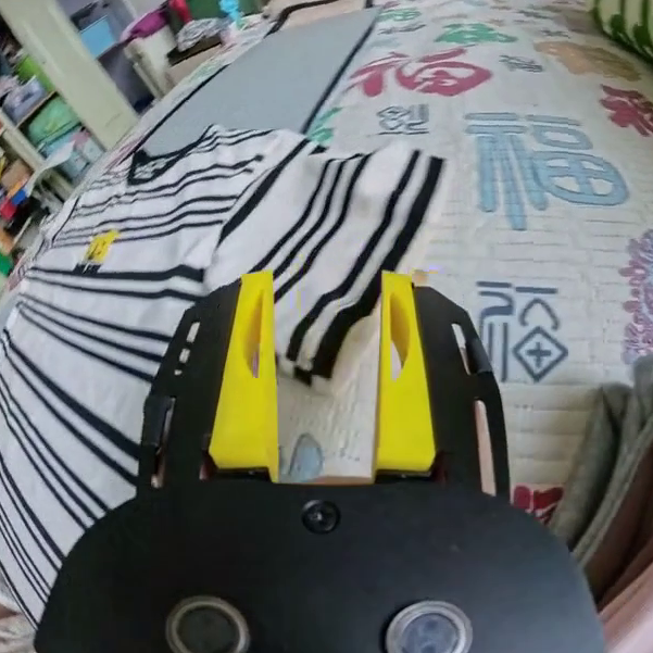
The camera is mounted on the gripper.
Input: How far from the camera would you say pixel (x=438, y=124) is?
[A] 0.481 metres
[B] 0.234 metres
[C] 0.988 metres
[D] 2.027 metres
Output: A
Input: Can you tell how far pixel (x=129, y=82) is from the camera?
[A] 1.043 metres
[B] 1.729 metres
[C] 2.864 metres
[D] 0.630 metres
Output: C
Input: What's the range from the camera to pixel (x=348, y=95)?
[A] 4.522 metres
[B] 1.203 metres
[C] 2.333 metres
[D] 0.621 metres
Output: D
Input: Could you work out the distance between pixel (x=129, y=82) and pixel (x=509, y=221)?
[A] 5.142 metres
[B] 7.576 metres
[C] 3.490 metres
Output: A
